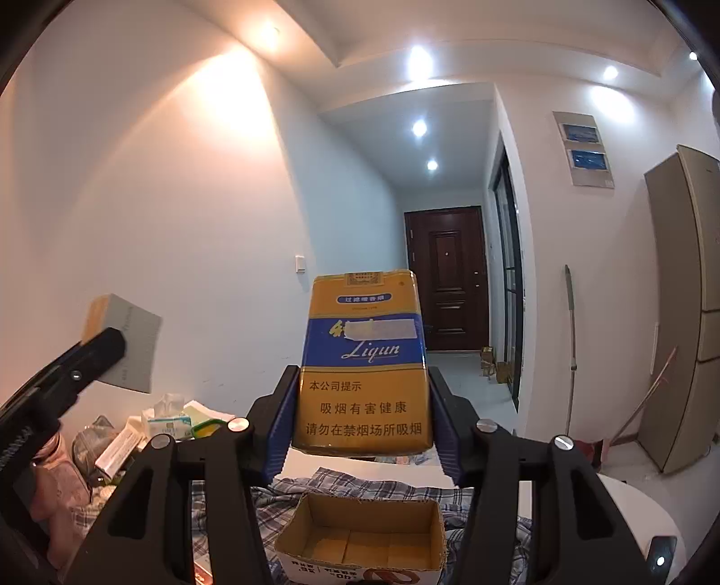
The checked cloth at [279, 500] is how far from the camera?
42 centimetres

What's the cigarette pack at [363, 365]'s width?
5 centimetres

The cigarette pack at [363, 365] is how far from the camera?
11 centimetres

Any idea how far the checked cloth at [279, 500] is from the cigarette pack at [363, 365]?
50 centimetres

